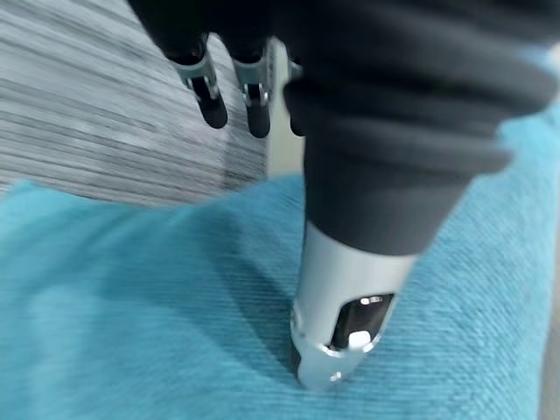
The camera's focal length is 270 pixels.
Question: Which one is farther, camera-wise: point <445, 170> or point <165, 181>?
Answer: Point <165, 181>.

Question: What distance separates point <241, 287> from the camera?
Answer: 10.5 centimeters.

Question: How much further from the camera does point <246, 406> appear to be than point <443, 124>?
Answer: 3.3 centimeters.

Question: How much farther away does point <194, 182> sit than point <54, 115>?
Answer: 10.3 centimeters.

